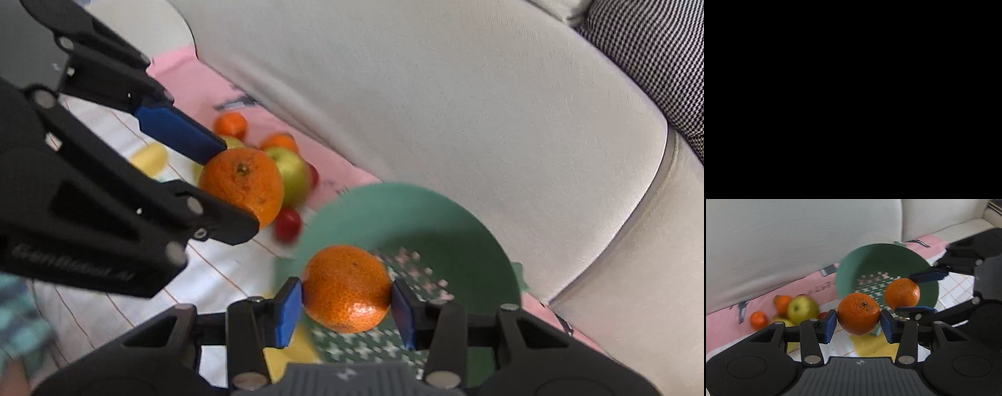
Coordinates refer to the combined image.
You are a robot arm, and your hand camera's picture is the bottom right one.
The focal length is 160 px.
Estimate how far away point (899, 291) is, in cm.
17.4
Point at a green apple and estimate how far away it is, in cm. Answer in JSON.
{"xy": [801, 308], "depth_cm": 25.8}
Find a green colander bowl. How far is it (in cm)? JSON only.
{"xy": [859, 263], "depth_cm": 35.0}
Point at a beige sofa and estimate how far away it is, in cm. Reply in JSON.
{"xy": [794, 218], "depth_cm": 33.7}
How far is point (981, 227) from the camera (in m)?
0.629
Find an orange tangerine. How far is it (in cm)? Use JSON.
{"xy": [858, 316], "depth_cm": 12.5}
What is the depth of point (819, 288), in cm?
36.1
